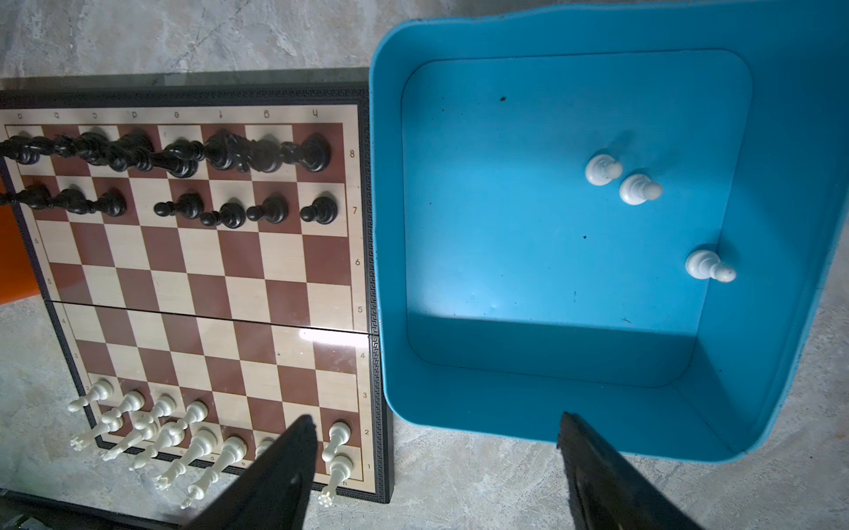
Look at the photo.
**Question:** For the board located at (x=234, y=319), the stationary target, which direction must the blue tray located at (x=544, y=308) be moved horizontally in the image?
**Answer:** left

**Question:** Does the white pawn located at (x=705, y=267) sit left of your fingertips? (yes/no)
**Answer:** no

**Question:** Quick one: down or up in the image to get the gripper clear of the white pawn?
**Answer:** down

